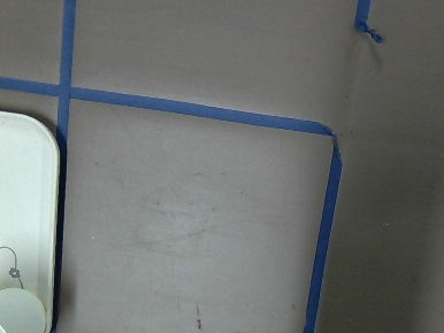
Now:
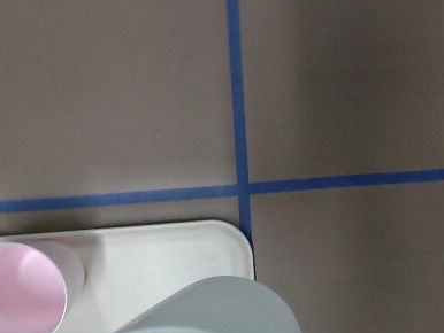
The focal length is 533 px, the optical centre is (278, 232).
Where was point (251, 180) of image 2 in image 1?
[73, 84]
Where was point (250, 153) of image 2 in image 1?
[77, 56]
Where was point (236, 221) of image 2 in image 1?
[53, 121]
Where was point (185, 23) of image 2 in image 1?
out of view
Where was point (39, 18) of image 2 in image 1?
out of view
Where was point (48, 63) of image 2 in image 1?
out of view
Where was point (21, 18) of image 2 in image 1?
out of view
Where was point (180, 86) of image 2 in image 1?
out of view
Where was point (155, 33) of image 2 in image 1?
out of view
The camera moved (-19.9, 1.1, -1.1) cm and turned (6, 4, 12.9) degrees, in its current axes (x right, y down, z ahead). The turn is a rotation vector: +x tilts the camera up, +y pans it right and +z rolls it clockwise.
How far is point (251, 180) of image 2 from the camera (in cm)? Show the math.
Same point in image 1: (73, 84)
Lens distortion: small
Without the rotation = (73, 84) rotated by (-6, -4, -12.9) degrees = (11, 192)
Disparity in x = 11 − 251 = -240 px
Pixels from centre = 11 − 278 = -267 px
Depth = (focal length × move right − pixels from centre × move ahead) ÷ disparity = (533 × (-19.9) − (-267) × (-1.1)) ÷ (-240) = (-10606.7 − 293.7) ÷ (-240) = -10900.4 ÷ (-240) = 45.4 cm
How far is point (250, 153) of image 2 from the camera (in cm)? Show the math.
Same point in image 1: (77, 56)
Lens distortion: small
Without the rotation = (77, 56) rotated by (-6, -4, -12.9) degrees = (10, 164)
Disparity in x = 10 − 250 = -240 px
Pixels from centre = 10 − 278 = -268 px
Depth = (focal length × move right − pixels from centre × move ahead) ÷ disparity = (533 × (-19.9) − (-268) × (-1.1)) ÷ (-240) = (-10606.7 − 294.8) ÷ (-240) = -10901.5 ÷ (-240) = 45.4 cm
